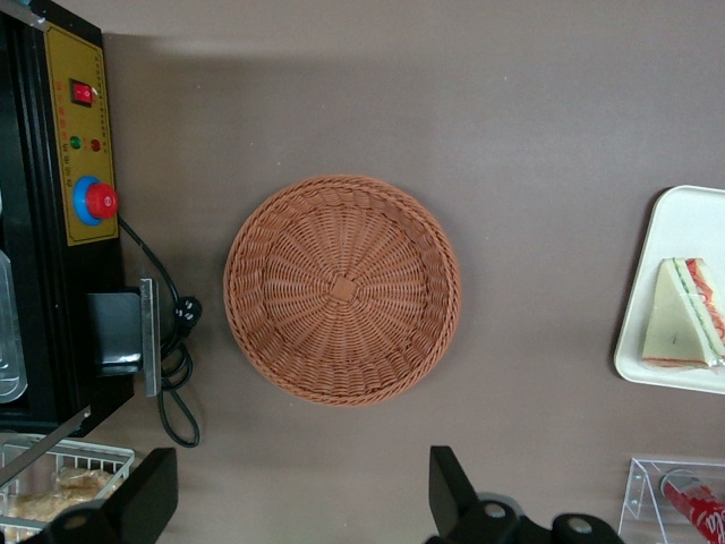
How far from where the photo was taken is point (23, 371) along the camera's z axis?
496 millimetres

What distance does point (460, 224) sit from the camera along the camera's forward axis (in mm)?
567

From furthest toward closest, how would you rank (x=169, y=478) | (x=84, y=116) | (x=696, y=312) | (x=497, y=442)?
1. (x=497, y=442)
2. (x=696, y=312)
3. (x=84, y=116)
4. (x=169, y=478)

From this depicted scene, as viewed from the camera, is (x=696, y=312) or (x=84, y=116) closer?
(x=84, y=116)

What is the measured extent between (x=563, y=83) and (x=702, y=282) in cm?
30.6

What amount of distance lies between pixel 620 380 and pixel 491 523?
1.985ft

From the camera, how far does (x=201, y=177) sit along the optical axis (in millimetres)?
566

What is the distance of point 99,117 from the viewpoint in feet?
1.701

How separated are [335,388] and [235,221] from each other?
0.836 feet

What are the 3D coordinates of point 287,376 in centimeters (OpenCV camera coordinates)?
(-10.1, 12.8, 56.8)

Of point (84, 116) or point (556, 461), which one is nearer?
point (84, 116)

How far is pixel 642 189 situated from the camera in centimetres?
55.0

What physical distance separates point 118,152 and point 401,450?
0.560m

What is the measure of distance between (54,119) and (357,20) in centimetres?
34.9

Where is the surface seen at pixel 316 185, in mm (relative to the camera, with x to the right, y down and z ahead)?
(-57, -108, 512)

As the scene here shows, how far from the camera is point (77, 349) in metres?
0.504

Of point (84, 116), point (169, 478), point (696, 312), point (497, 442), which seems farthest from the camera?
point (497, 442)

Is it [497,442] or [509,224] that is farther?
[497,442]

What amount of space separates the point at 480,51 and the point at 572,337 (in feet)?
1.265

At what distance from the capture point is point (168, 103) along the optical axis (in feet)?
1.802

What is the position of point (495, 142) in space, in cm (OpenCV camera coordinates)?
(16.2, -16.8, 54.5)

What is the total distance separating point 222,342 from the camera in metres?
0.612

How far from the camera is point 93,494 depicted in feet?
1.999
